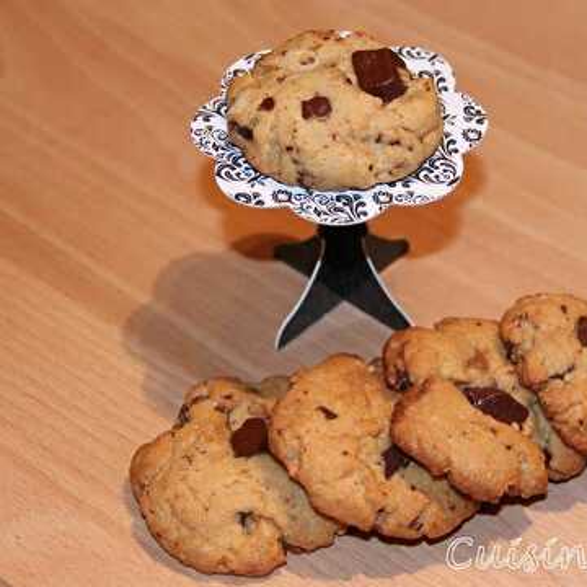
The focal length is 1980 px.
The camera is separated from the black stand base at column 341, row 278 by 28.2 inches.
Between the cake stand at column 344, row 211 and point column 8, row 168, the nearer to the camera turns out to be the cake stand at column 344, row 211.
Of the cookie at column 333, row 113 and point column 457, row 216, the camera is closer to the cookie at column 333, row 113.
